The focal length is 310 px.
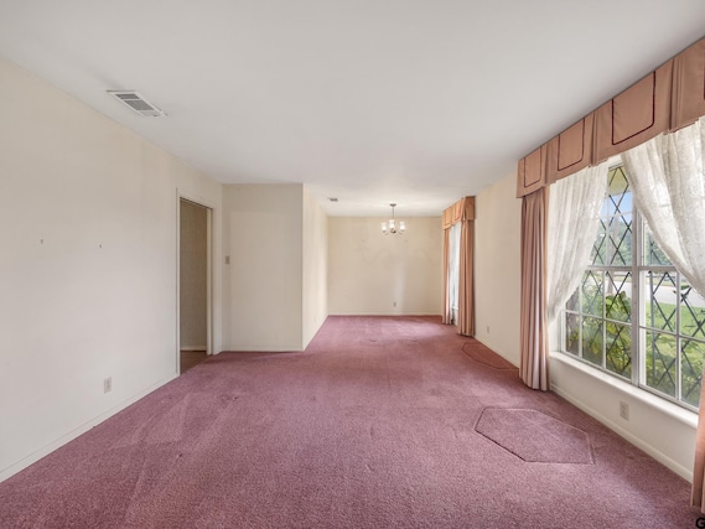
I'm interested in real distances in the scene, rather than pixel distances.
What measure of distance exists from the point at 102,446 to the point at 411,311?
6.65 metres

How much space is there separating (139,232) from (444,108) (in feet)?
9.87

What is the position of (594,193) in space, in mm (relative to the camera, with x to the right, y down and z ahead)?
(2100, -612, 2626)

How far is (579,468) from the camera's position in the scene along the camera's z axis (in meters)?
1.94

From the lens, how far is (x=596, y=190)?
2608 millimetres

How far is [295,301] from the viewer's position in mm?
4748

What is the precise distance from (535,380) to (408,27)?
3340 millimetres

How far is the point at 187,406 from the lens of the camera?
292 centimetres

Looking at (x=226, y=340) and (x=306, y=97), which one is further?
(x=226, y=340)

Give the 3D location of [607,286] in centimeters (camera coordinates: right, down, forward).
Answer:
(228, 20, 270)

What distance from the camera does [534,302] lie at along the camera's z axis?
3.25m

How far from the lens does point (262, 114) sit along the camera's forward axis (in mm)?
2551

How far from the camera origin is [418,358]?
4366mm

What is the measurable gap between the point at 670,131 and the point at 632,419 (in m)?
1.97

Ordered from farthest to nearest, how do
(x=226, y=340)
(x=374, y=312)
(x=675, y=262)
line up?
(x=374, y=312) → (x=226, y=340) → (x=675, y=262)

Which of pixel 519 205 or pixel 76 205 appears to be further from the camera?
pixel 519 205

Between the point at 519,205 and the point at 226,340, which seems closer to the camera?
the point at 519,205

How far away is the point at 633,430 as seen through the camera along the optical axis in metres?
2.19

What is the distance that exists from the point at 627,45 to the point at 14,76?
3.67m

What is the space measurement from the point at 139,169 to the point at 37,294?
4.87 feet

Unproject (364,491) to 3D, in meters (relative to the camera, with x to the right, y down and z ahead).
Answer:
(0.08, 1.32, 1.79)

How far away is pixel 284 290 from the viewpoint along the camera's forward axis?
475cm

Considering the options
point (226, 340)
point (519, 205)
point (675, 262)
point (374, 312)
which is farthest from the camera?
point (374, 312)
